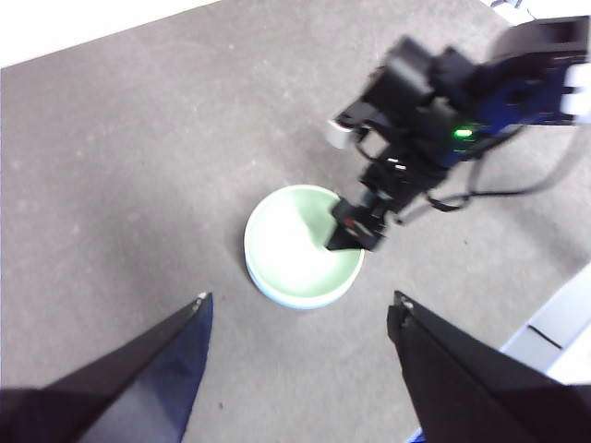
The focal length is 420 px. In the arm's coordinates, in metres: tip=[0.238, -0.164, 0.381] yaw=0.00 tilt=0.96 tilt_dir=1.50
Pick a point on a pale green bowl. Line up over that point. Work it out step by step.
Pale green bowl: at (300, 274)
Spot straight below the gripper: below the picture
Error right in the picture ≈ 0.032 m
Error up in the picture ≈ 0.191 m
Picture right, in the arm's axes = (cos(yaw), sin(yaw)) = (cos(0.00), sin(0.00)) = (1.000, 0.000)
Picture up, in the arm's axes = (-sin(yaw), cos(yaw)) = (0.000, 1.000)
Move = error right × picture right + error up × picture up = 0.032 × (1.000, 0.000) + 0.191 × (0.000, 1.000) = (0.032, 0.191) m
Goal = tip + move = (0.238, -0.164) + (0.032, 0.191) = (0.270, 0.027) m
Distance to move = √(0.032² + 0.191²) = 0.194 m
Already lined up (within 0.02 m)? 0.194 ≥ 0.02, so no
